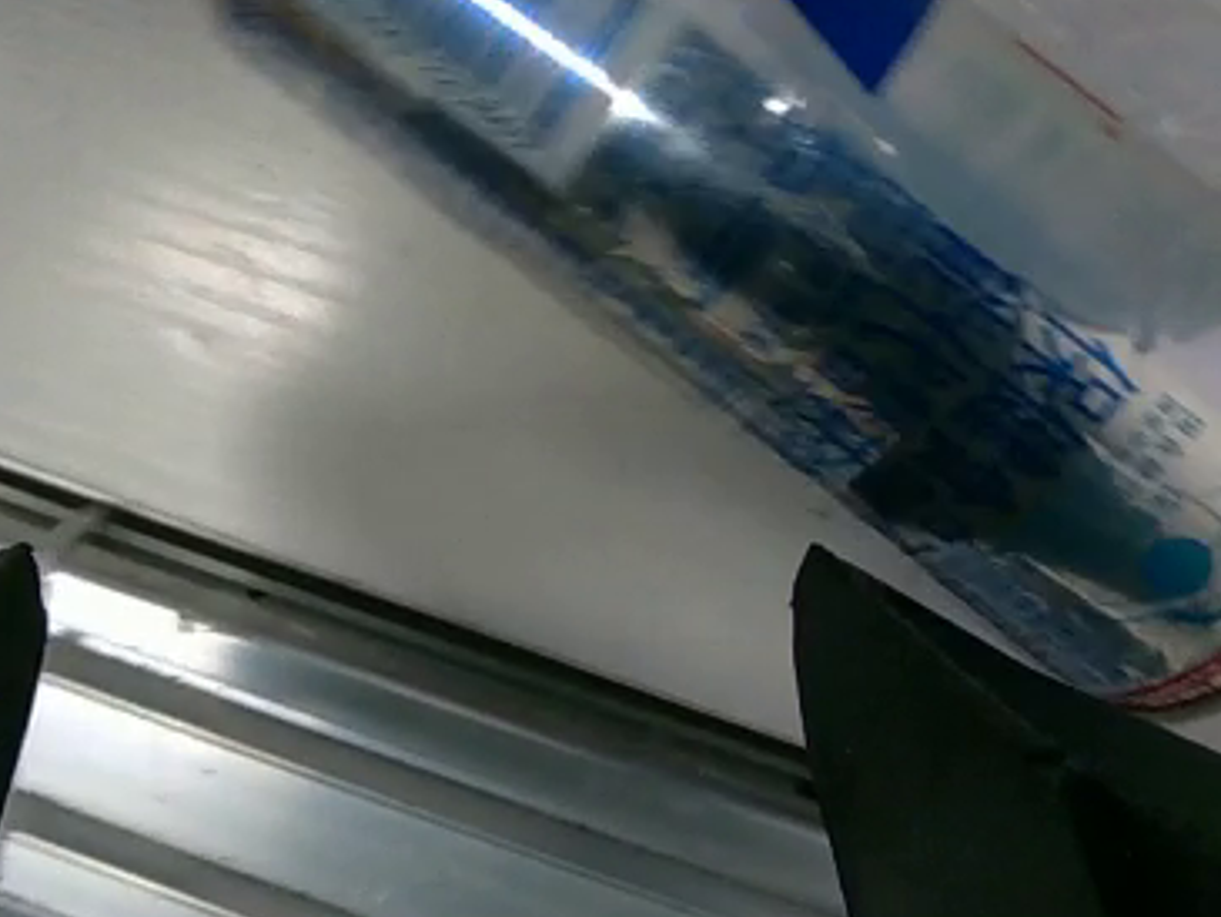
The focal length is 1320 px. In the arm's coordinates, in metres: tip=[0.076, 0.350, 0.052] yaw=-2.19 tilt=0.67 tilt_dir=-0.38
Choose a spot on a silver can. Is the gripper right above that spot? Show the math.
Silver can: pixel (680, 78)
Going straight down, the gripper lands at: (478, 489)
Gap right in the image ≈ 0.028 m
Gap up in the image ≈ 0.056 m
Image right, in the arm's axes = (cos(yaw), sin(yaw)) = (cos(-2.19), sin(-2.19)) = (-0.580, -0.814)
Image up, in the arm's axes = (-sin(yaw), cos(yaw)) = (0.814, -0.580)
Move = gap right * image right + gap up * image up = 0.028 * (-0.580, -0.814) + 0.056 * (0.814, -0.580) = (0.029, -0.055) m
New position = tip + move = (0.076, 0.350) + (0.029, -0.055) = (0.105, 0.295) m
Distance to move = sqrt(0.029^2 + (-0.055)^2) = 0.062 m
Lined up (within 0.02 m)? 0.062 >= 0.02, so no
